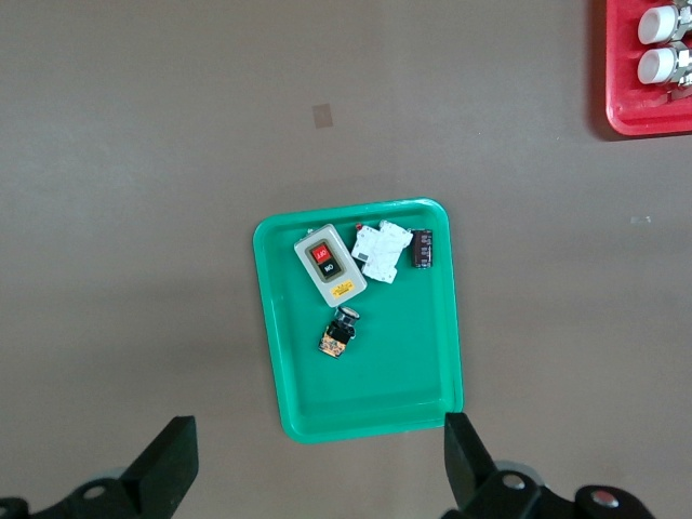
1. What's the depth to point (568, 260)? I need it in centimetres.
60.5 cm
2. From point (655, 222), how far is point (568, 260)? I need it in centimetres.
13.7 cm
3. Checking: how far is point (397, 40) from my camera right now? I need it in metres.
0.551 m
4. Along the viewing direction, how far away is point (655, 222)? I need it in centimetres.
60.0 cm
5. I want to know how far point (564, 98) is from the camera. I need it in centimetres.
57.0 cm
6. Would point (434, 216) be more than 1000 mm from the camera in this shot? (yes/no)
No
